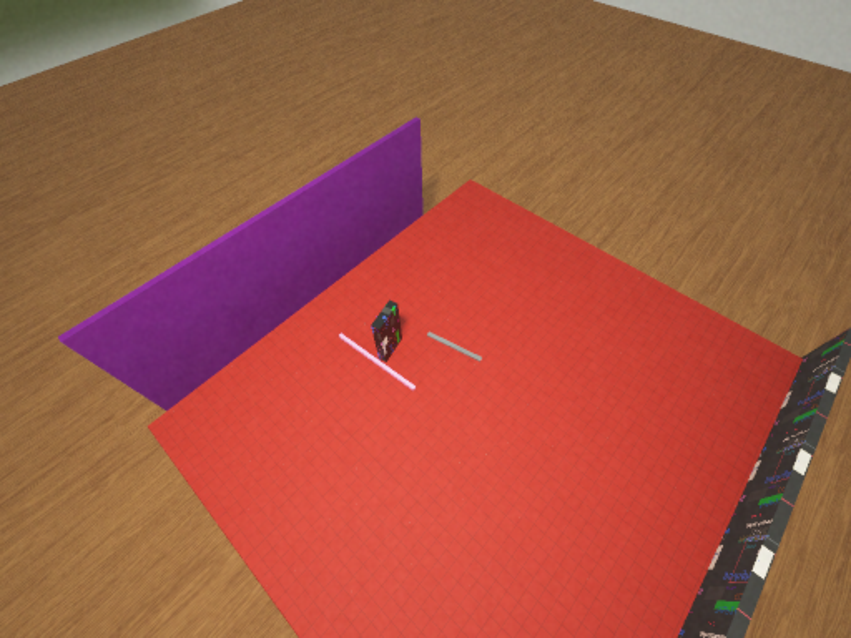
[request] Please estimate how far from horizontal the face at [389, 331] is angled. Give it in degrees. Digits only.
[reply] 90
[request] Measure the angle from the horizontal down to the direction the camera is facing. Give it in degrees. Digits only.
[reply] 56
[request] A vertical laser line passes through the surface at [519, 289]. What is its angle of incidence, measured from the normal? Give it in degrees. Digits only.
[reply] 0
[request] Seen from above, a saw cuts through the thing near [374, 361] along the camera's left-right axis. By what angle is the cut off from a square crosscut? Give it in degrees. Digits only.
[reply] 51
